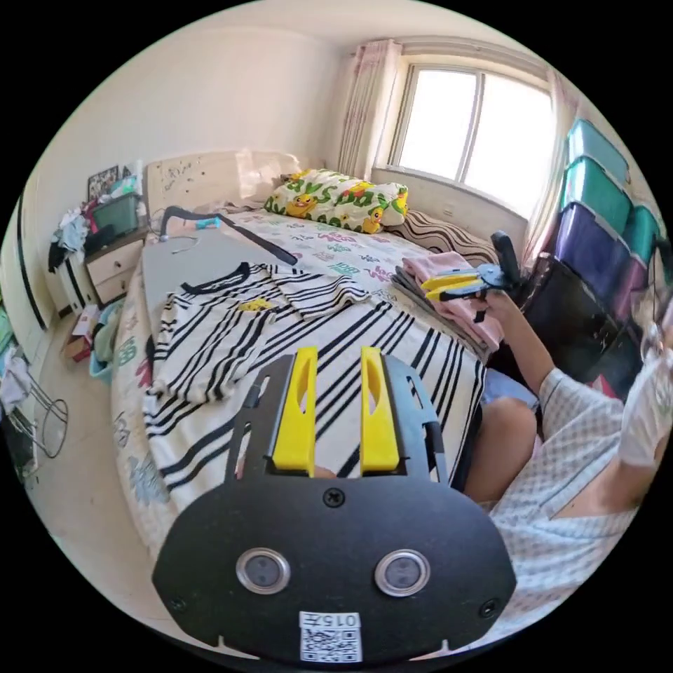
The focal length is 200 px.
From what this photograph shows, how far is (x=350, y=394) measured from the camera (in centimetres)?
33.3

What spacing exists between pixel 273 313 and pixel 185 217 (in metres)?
1.613

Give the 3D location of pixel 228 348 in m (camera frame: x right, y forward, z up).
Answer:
(-0.223, 0.357, -0.012)

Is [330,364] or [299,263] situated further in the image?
[299,263]

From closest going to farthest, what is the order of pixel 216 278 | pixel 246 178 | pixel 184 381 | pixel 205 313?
pixel 184 381
pixel 205 313
pixel 216 278
pixel 246 178

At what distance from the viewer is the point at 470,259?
124.2cm

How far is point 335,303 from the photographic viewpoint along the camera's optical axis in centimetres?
53.0

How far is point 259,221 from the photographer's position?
1316mm

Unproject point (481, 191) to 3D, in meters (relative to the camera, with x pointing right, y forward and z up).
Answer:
(1.364, 1.250, 1.460)

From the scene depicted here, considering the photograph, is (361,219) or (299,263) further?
(361,219)

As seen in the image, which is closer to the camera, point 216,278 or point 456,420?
point 456,420

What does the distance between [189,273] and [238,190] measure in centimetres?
196.7

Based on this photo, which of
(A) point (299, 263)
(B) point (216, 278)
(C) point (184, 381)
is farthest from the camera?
(A) point (299, 263)

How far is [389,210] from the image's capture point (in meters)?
1.360

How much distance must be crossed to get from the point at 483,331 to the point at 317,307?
0.542 metres

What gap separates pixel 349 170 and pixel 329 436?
2.766 m

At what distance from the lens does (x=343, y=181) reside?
1.419 metres

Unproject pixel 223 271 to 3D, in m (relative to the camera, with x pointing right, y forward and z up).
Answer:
(-0.415, 0.606, 0.253)

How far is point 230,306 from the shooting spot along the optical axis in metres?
0.455

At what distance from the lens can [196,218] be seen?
47.52 inches

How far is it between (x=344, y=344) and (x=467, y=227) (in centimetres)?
194.1

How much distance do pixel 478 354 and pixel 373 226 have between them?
4.017 ft

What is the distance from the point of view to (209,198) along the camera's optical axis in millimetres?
1505
